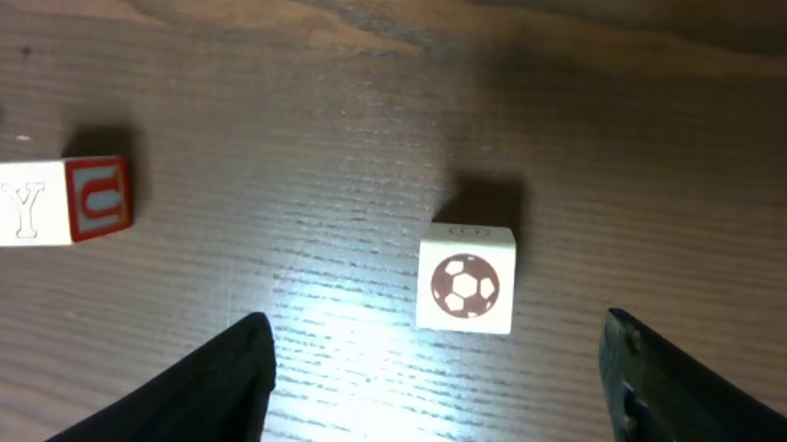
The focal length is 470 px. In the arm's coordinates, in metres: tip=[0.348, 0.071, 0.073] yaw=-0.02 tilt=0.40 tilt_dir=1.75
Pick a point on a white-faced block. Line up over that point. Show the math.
White-faced block: pixel (465, 292)
Going straight down, the gripper lands at: (442, 286)
Offset right in the picture ≈ 0.007 m
Offset up in the picture ≈ -0.002 m
Picture right, in the arm's axes = (cos(yaw), sin(yaw)) = (cos(-0.02), sin(-0.02)) = (1.000, -0.020)
Picture up, in the arm's axes = (-sin(yaw), cos(yaw)) = (0.020, 1.000)
Move = offset right · picture right + offset up · picture up = 0.007 · (1.000, -0.020) + (-0.002) · (0.020, 1.000) = (0.007, -0.002) m
Target = tip + move = (0.348, 0.071) + (0.007, -0.002) = (0.355, 0.069) m
Length of the move = √(0.007² + (-0.002)²) = 0.007 m
Already lined up (within 0.02 m)? 0.007 < 0.02, so yes
